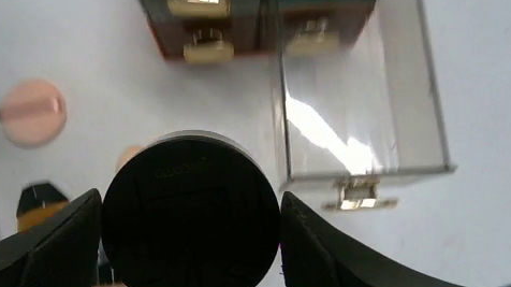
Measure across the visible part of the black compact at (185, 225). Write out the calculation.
Real size ~ 6.0 cm
Edges: (112, 262), (269, 184)
Apparent size = sqrt((269 - 112)**2 + (262 - 184)**2) = 175 px
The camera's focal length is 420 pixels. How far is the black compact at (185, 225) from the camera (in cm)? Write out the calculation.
Distance from the camera = focal length * real size / apparent size = 420 * 6.0 / 175 = 14.4 cm
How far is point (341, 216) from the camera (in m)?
0.336
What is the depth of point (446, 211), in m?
0.331
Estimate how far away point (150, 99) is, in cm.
36.7
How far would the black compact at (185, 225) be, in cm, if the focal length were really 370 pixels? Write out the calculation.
Distance from the camera = focal length * real size / apparent size = 370 * 6.0 / 175 = 12.7 cm
